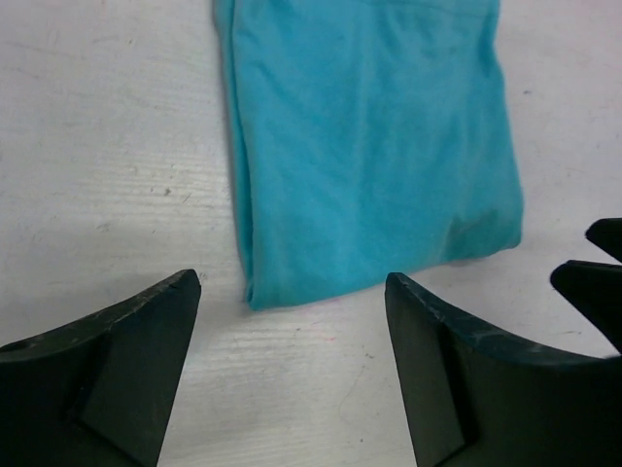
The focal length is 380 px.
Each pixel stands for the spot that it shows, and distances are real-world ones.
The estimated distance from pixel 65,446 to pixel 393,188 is 18.8 cm.
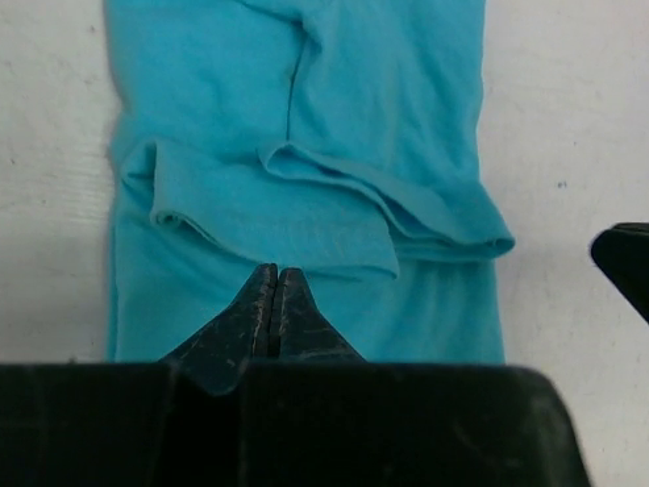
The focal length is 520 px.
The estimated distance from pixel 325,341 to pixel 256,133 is 14.7 cm.
